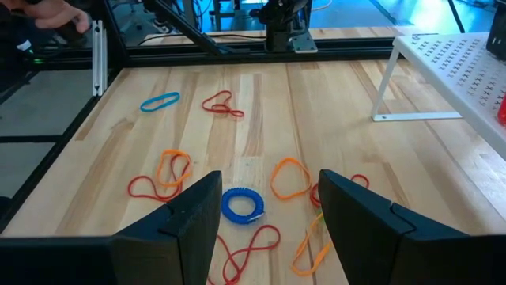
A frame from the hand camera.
the blue coil at [240, 203] along-axis offset from the jaw tips (cm) ... 17.8
the blue coil at [240, 203] L/R of the gripper ... left
the blue coil at [240, 203] vertical alignment error from the gripper's centerline, hand camera (cm; positive means down) ... 13.0
